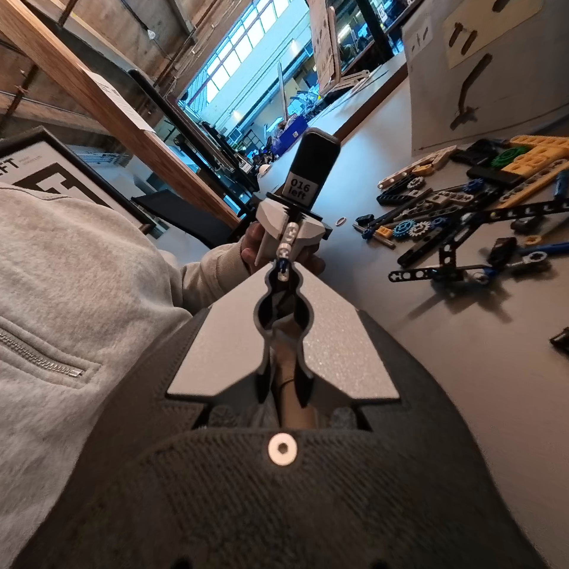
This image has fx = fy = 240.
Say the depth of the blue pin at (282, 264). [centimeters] Approximately 14.4 cm
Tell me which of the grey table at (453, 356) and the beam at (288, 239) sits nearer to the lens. The grey table
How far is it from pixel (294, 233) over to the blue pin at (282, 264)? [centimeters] Approximately 3.2 cm
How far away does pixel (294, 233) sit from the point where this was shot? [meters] Approximately 0.164 m
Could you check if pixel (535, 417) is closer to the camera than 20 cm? Yes
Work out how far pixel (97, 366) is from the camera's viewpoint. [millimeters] Approximately 183 mm
